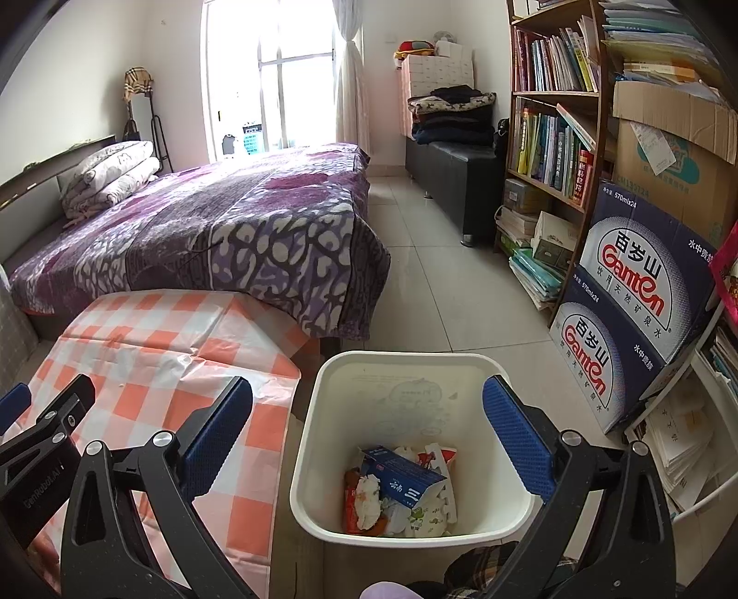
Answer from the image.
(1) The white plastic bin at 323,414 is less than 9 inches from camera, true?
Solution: no
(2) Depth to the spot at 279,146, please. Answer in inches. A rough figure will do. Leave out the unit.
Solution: 88
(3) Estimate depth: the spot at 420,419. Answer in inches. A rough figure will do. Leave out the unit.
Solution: 16
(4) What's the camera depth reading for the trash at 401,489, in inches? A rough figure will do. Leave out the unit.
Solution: 14
